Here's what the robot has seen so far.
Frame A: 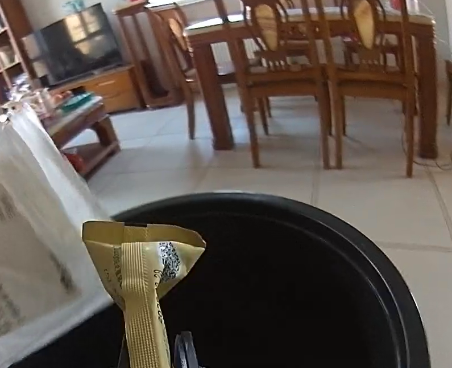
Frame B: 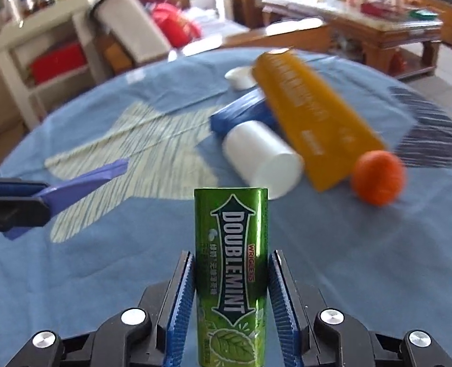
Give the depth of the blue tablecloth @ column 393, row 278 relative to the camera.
around 16 centimeters
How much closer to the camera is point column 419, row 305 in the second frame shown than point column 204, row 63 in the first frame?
187 centimeters
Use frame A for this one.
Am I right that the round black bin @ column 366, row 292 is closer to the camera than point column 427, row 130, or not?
yep
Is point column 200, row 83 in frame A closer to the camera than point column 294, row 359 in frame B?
nope
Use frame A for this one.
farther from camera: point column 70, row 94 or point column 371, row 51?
point column 70, row 94
